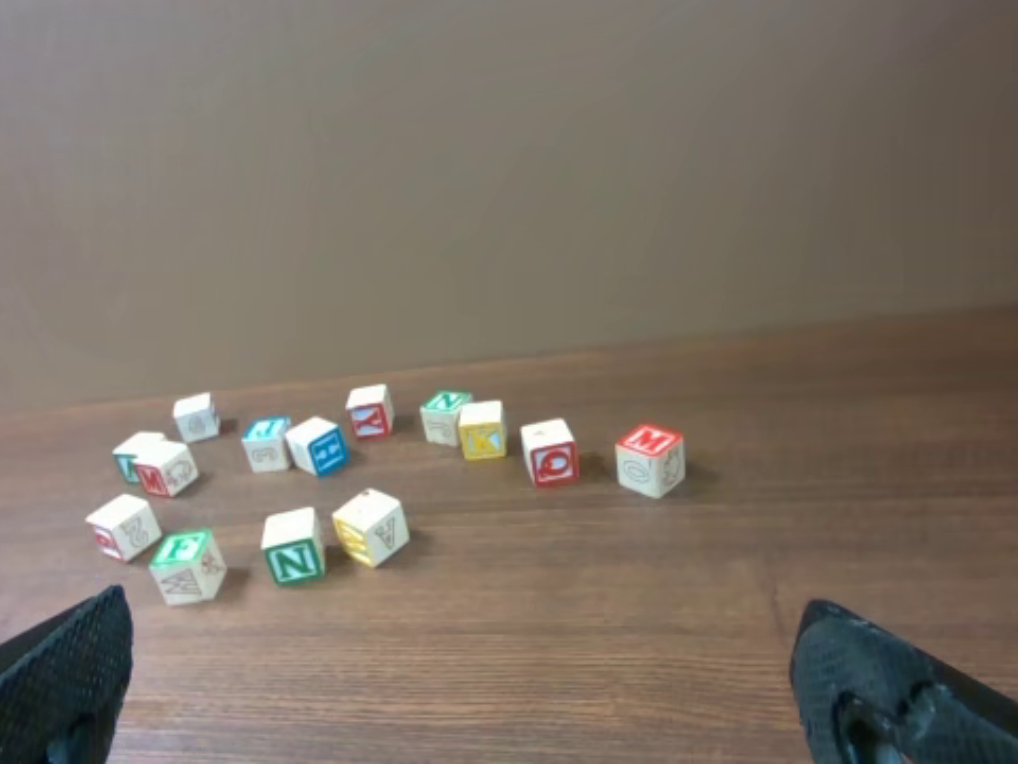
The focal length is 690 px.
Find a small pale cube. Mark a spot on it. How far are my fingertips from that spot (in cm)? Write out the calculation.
Where the fingertips would meet: pixel (460, 632), depth ~ 9.5 cm
Small pale cube: pixel (126, 531), depth ~ 44.4 cm
Forward = object depth - fingertip depth = 44.4 - 9.5 = 34.9 cm
Right of the fingertips ~ -21.8 cm
Down from the fingertips ~ 6.4 cm
Straight-line distance = sqrt(forward**2 + right**2 + down**2) = sqrt(34.9**2 + (-21.8)**2 + 6.4**2) = 41.6 cm
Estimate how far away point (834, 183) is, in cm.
52.7
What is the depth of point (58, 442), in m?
0.644
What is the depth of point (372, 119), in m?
0.552
